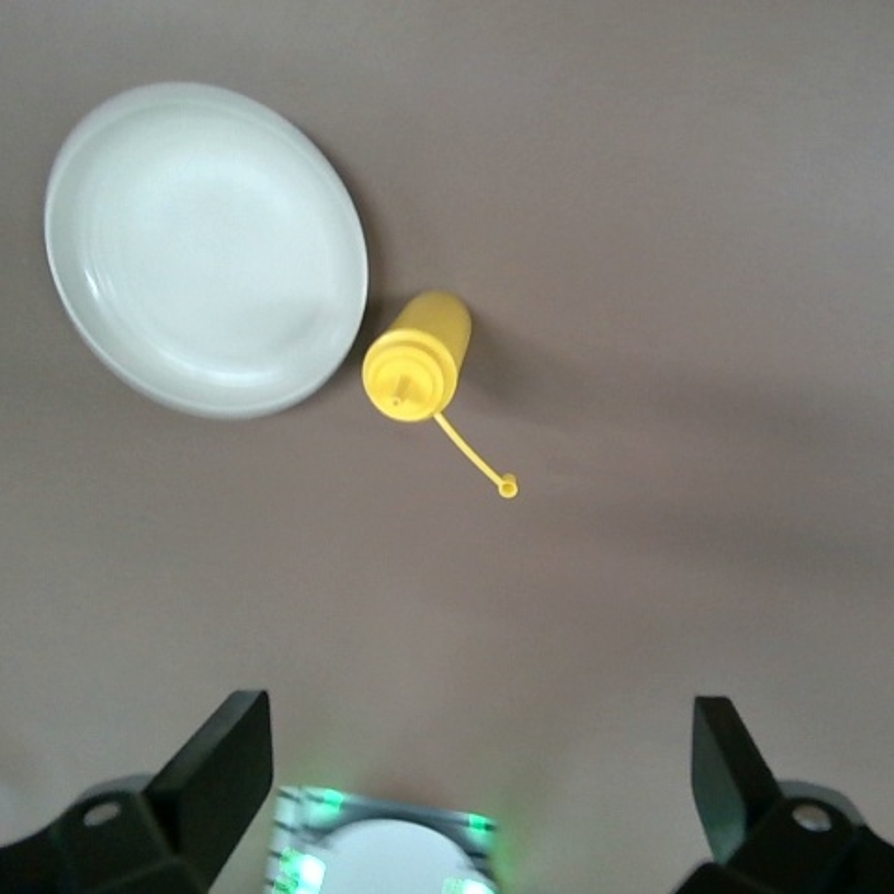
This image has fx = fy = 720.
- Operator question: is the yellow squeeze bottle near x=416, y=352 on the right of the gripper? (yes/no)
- no
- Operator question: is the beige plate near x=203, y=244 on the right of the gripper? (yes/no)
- no
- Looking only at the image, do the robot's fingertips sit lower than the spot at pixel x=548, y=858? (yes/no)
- No.
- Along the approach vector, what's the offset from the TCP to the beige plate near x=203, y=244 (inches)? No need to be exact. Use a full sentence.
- To be level with the beige plate near x=203, y=244, the gripper must still advance 12 inches.
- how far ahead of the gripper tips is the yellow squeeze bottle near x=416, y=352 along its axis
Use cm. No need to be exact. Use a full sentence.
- Only counting the approach direction, the yellow squeeze bottle near x=416, y=352 is forward of the fingertip plane by 18 centimeters.
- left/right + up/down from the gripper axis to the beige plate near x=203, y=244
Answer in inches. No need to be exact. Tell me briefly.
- You'd move 8 inches to the left and 6 inches up.
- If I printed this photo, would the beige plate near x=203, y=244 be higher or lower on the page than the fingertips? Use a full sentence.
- In the photo, the beige plate near x=203, y=244 appears higher than the fingertips.
